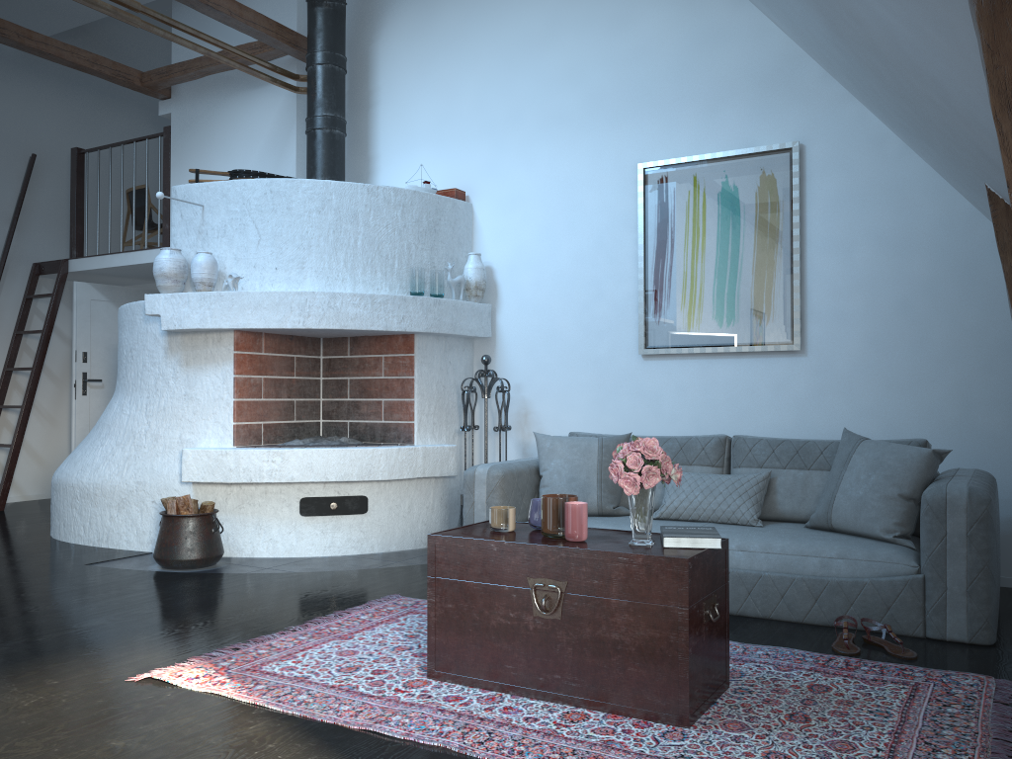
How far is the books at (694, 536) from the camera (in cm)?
283.3
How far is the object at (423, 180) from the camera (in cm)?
588.4
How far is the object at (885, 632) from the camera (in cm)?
332.9
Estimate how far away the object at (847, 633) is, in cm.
337.8
